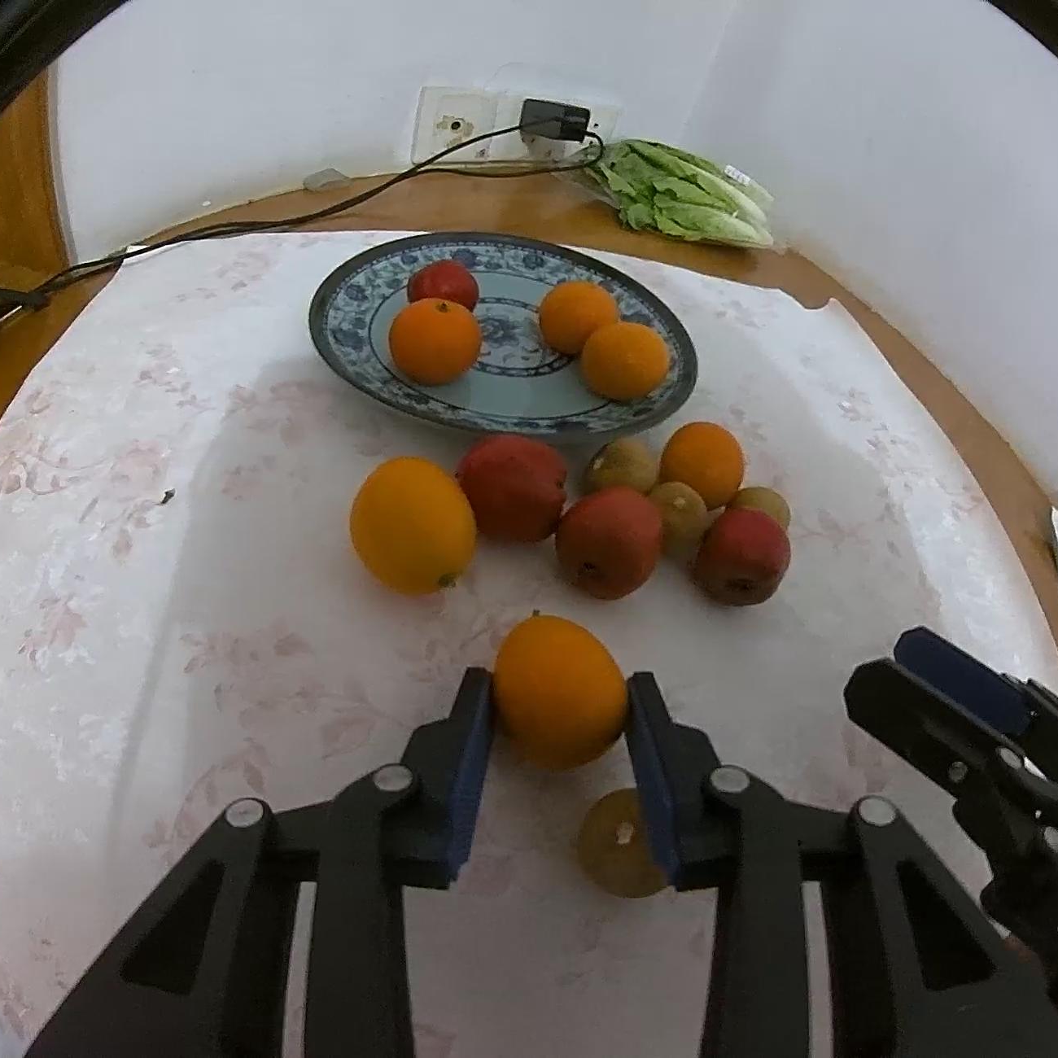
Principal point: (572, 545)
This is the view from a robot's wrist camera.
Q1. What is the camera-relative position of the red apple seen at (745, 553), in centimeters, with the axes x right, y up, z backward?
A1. (5.8, 0.1, -14.7)

